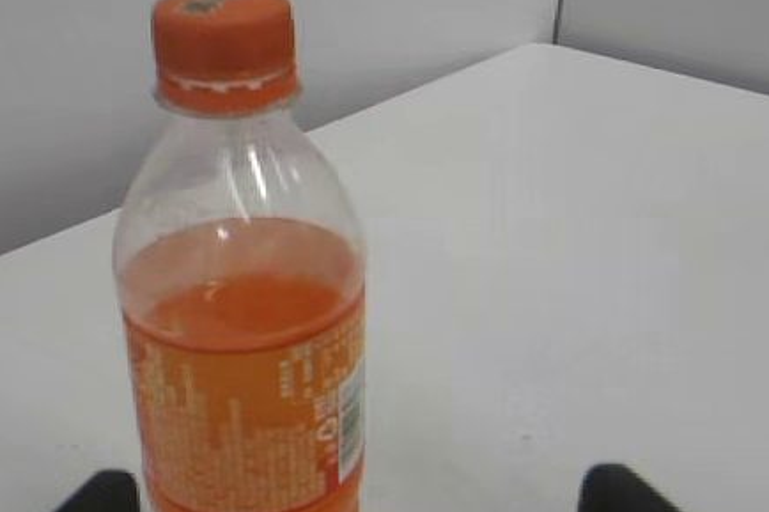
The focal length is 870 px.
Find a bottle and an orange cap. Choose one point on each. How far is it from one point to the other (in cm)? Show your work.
Bottle: at (238, 241), depth ~ 18.7 cm
Orange cap: at (222, 41), depth ~ 17.1 cm
Difference across the image ~ 3.9 cm
Depth difference = 18.7 - 17.1 = 1.6 cm
Total distance = sqrt(difference across the image**2 + depth difference**2) = sqrt(3.9**2 + 1.6**2) = 4.2 cm
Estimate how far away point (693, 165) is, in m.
0.619
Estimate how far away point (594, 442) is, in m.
0.383
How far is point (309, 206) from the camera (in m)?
0.195
